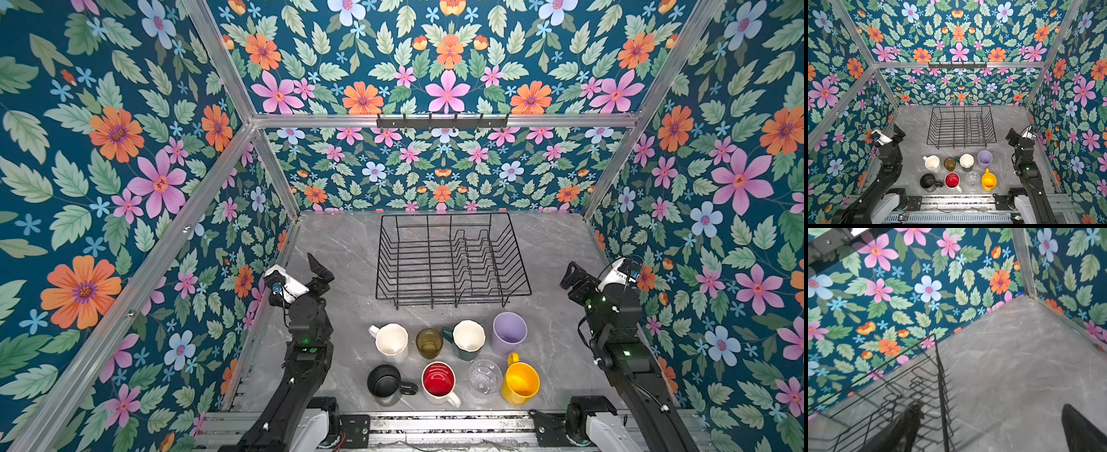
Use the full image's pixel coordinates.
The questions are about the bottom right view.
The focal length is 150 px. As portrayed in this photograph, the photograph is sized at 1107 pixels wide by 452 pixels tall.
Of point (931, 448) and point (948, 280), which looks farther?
point (948, 280)

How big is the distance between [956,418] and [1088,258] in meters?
0.449

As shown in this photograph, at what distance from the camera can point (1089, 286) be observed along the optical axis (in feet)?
0.904

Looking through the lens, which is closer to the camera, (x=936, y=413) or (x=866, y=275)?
(x=936, y=413)

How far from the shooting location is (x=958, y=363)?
488 mm

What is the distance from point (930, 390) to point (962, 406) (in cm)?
13.3

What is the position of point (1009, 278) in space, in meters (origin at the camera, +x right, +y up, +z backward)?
(0.206, 0.225, -0.531)

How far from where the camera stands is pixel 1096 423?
0.217 metres

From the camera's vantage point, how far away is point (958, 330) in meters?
0.635

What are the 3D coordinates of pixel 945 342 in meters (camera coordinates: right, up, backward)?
(-0.038, -0.007, -0.596)

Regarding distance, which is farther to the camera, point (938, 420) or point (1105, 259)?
point (938, 420)

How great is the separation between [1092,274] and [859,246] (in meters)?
0.590

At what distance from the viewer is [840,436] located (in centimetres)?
56.5

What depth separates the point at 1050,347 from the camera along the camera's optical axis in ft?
1.120

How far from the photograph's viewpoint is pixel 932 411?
429 millimetres

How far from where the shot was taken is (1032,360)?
35.0cm

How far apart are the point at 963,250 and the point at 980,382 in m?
0.390

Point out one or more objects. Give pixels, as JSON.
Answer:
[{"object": "dish rack", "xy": [939, 372]}]
